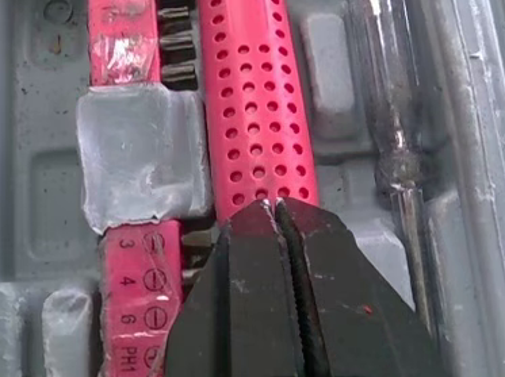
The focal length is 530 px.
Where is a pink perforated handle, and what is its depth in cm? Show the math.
Pixel: (249, 65)
Edge pixels: (201, 54), (291, 44)
Size in pixels = sqrt((291 - 201)^2 + (54 - 44)^2) = 91 px
True size ≈ 2.0 cm
Distance = focal length * true size / size in pixels = 530 * 2.0 / 91 = 11.6 cm
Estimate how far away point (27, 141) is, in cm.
13.3
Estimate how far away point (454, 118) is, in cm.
11.0
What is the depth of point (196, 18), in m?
0.13
